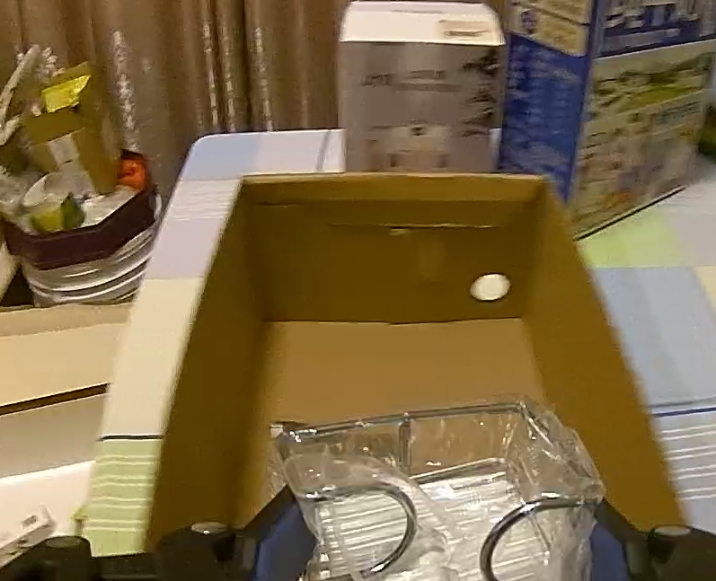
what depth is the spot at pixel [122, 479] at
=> about 414 millimetres
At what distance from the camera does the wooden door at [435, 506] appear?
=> I don't see a wooden door.
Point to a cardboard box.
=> [392, 272]
